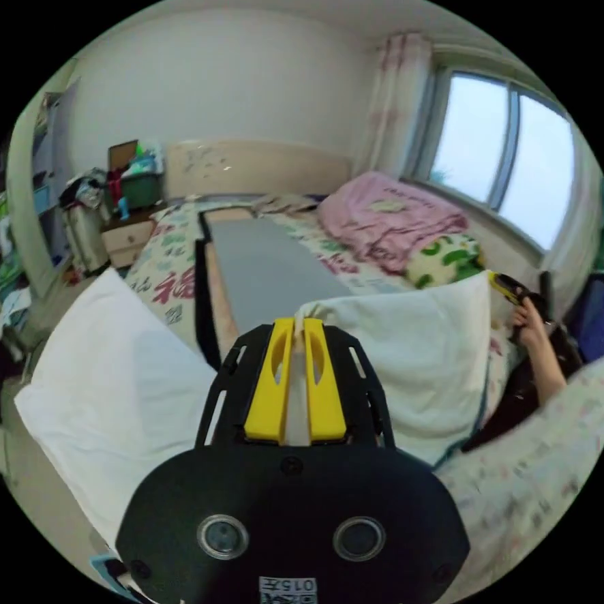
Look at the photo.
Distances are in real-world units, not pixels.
> Find the distance between the point at (325, 213) and the point at (258, 262).
0.940 m
> Find the distance between the point at (290, 233) and the point at (379, 285).
0.742 m
> Find the distance between the point at (342, 249) and the point at (186, 325).
1.094 m
> Find which of the point at (325, 213) and the point at (420, 265) lies farther from the camera.
the point at (325, 213)
> In this image, which is closer: the point at (258, 262) or the point at (290, 233)?
the point at (258, 262)
> What's the z-distance of the point at (342, 249) from the camera?
1.306 m
> In this picture, how far from the camera is the point at (186, 325)?
0.564 m
